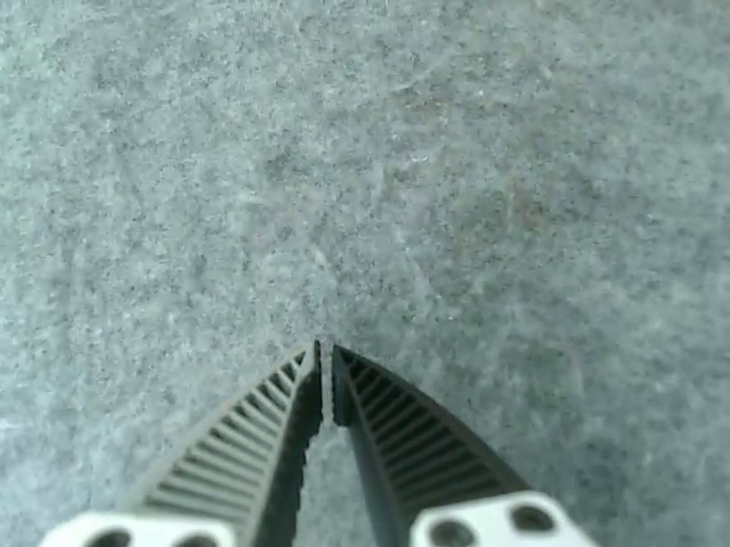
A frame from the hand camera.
**Quick one: depth of pixel (x=110, y=81), in cm? Digits only.**
18.2

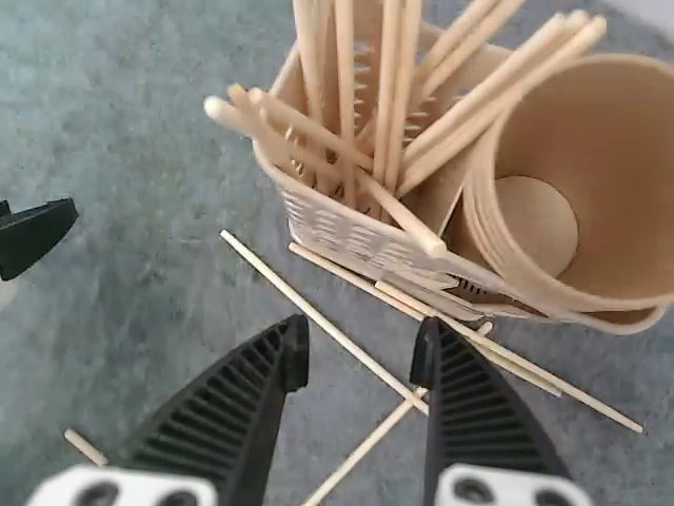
**Quick one: depth of pixel (x=516, y=56), in cm? Digits only.**
15.1

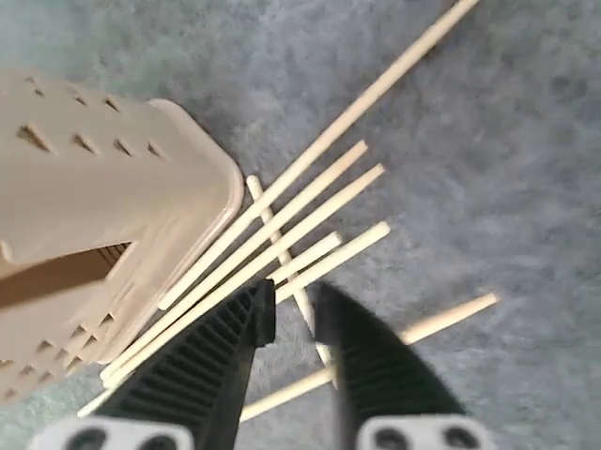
**Quick one: depth of pixel (x=53, y=398), in cm? Digits only.**
25.8

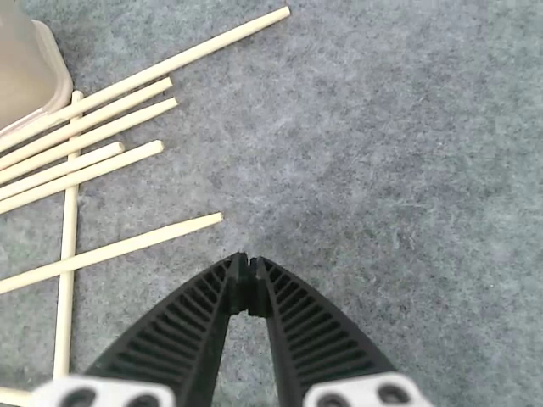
**Quick one: depth of pixel (x=280, y=295), in cm? Digits only.**
10.9

